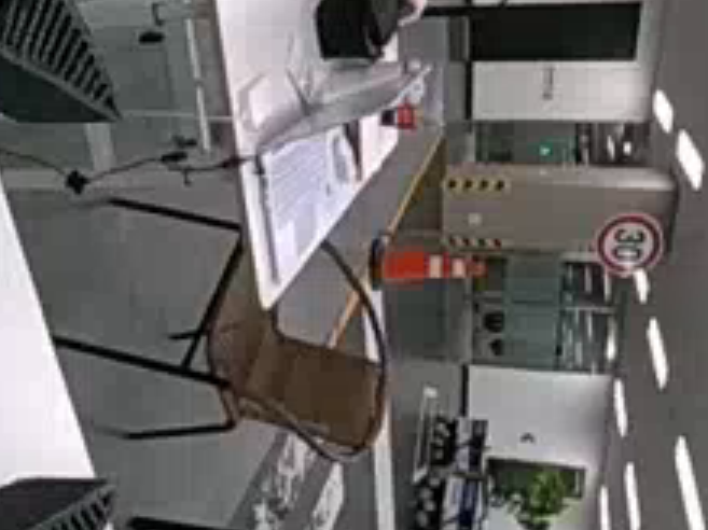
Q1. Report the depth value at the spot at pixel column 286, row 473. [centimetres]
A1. Roughly 350.3 cm from the viewpoint.

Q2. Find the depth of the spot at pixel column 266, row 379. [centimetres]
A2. It's 199.8 cm away.

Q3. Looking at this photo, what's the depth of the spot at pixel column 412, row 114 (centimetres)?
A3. The spot at pixel column 412, row 114 sits about 199.1 cm away.

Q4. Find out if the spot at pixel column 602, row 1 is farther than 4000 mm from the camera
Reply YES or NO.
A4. YES

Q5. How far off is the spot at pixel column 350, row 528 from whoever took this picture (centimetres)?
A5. Maybe 486.9 cm.

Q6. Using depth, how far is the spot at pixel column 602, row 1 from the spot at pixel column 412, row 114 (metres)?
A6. Straight line: 8.369 m.

